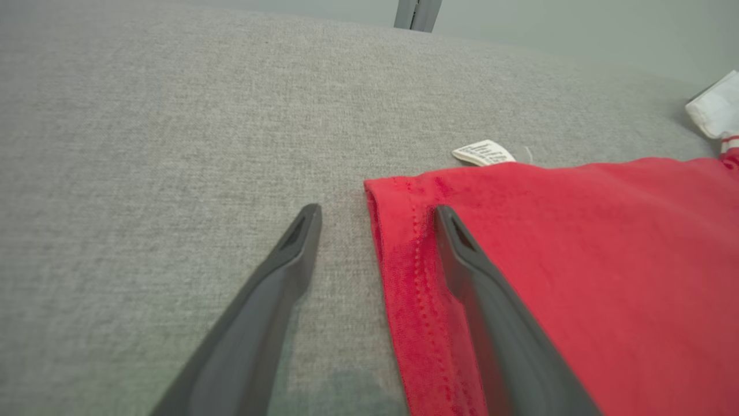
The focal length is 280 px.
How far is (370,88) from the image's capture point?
0.160 m

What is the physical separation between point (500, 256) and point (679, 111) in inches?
10.32

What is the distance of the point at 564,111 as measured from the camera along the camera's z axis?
0.600 ft

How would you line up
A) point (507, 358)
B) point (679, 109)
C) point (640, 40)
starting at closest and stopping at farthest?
point (507, 358) → point (679, 109) → point (640, 40)

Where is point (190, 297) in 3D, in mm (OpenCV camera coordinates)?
(-53, 30, 83)

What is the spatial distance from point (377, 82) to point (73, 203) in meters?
0.148

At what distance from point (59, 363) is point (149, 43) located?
16.6cm

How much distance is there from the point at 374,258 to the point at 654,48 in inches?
35.12

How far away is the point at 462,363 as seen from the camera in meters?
0.084

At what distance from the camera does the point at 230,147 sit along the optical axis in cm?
11.8

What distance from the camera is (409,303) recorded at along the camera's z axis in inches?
3.64

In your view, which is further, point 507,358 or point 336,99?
point 336,99

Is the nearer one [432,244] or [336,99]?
[432,244]

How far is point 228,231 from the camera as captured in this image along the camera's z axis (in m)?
0.097

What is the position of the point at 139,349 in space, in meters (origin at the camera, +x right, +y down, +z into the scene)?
(-0.063, 0.041, 0.074)

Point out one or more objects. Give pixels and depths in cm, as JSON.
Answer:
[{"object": "garment", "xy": [606, 260], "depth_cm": 11.2}, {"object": "label", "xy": [484, 152], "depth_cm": 13.8}]

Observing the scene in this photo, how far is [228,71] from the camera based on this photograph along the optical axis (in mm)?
150

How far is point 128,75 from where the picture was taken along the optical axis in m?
0.136
